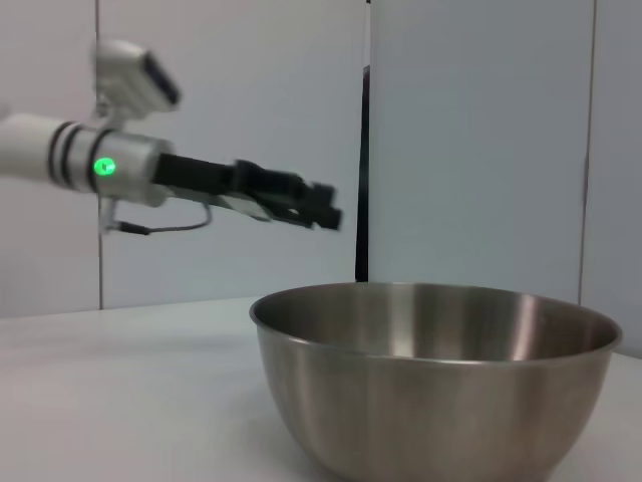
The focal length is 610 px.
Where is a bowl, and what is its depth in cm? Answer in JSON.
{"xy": [431, 382], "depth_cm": 27.0}
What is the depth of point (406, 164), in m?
0.922
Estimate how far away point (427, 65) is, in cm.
86.6
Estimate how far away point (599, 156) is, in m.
0.647
